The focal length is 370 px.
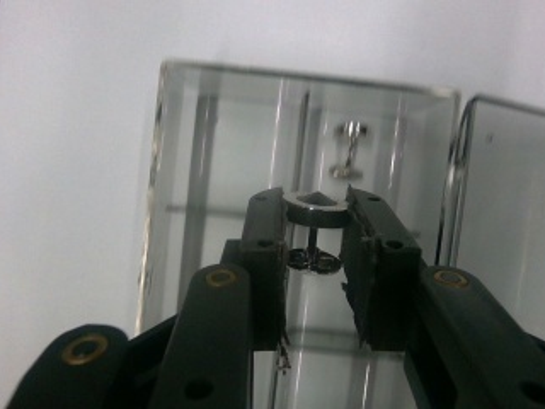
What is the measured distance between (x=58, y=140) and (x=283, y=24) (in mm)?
132

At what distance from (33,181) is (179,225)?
8.2cm

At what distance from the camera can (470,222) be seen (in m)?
0.196

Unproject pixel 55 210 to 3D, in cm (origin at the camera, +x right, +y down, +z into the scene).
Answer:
(-11.5, 0.3, 19.7)

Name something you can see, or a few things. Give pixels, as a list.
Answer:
- clear plastic compartment box (172, 169)

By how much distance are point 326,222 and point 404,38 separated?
14.1 cm

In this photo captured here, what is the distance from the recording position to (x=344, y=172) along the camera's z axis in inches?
7.53

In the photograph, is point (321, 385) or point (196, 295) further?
point (321, 385)

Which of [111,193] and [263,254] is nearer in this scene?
[263,254]

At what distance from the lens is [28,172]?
197 mm

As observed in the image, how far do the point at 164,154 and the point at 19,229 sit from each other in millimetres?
88

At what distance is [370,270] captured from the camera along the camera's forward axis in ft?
0.255

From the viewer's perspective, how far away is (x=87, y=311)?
200mm

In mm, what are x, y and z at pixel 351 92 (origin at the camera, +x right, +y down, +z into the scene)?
(35, -49, 163)

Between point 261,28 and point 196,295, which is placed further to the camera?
point 261,28

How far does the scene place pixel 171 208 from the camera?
196 millimetres

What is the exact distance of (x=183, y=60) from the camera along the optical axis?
0.192m

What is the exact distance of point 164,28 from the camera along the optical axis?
192mm
